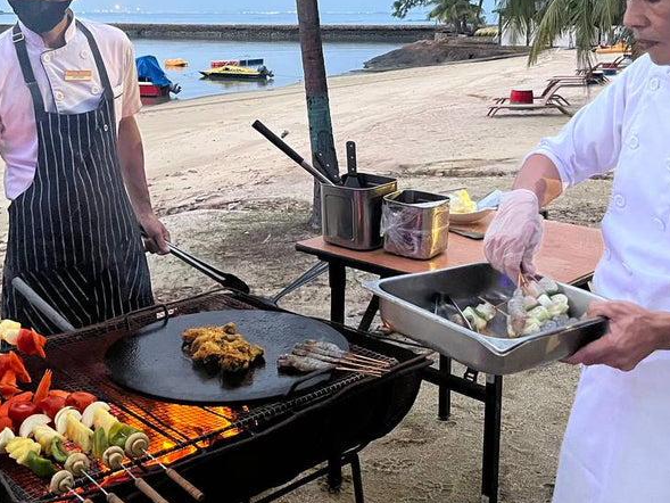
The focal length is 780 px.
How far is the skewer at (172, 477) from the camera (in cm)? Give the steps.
Opposite edges: (145, 455), (203, 498)
Physical size ~ 14.8 cm
Size in the image = sqrt((203 - 145)**2 + (498 - 455)**2) = 72 px
Depth = focal length * physical size / size in the image = 780 * 14.8 / 72 = 160.3 cm
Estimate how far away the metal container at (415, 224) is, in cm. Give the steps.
Opposite edges: (414, 189), (414, 260)
Physical size ~ 28.0 cm
Size in the image = 260 - 189 = 71 px
Depth = focal length * physical size / size in the image = 780 * 28.0 / 71 = 307.6 cm
